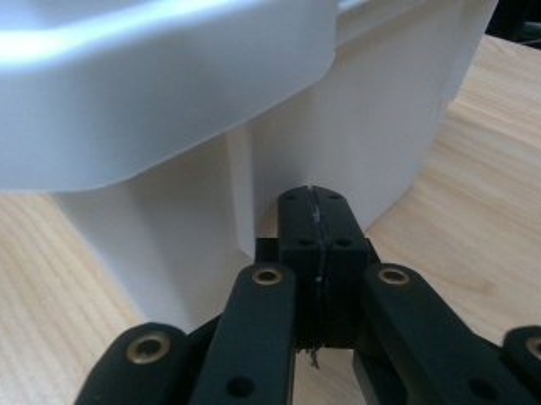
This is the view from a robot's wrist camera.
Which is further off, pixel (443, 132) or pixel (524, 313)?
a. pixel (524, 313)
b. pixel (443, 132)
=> b
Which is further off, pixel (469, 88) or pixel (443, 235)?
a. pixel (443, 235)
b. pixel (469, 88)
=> b
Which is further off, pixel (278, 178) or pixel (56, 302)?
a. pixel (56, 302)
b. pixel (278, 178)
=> a
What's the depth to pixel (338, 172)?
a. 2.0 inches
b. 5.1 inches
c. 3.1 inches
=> b
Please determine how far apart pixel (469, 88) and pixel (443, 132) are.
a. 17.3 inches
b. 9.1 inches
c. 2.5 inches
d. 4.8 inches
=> c
